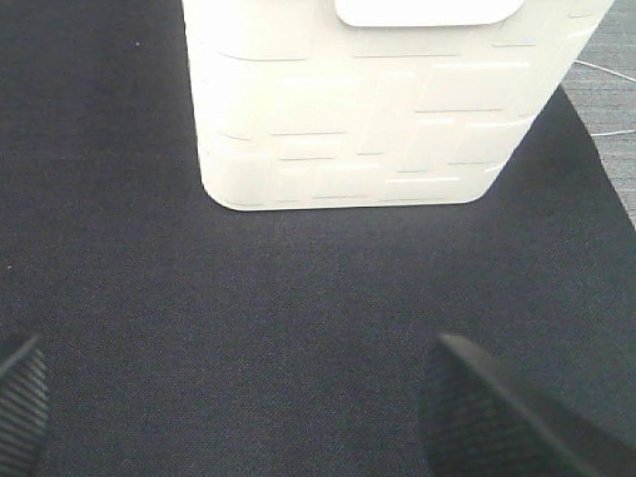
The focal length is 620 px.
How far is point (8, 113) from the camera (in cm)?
45.8
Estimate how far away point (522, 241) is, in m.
0.41
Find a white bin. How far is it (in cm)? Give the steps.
Location: (369, 70)
Opposite edges: (190, 74), (564, 74)
Size in the image = 564 - 190 = 374 px
Physical size ≈ 19.3 cm
Depth = focal length * physical size / size in the image = 620 * 19.3 / 374 = 32.0 cm
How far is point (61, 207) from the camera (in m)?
0.41
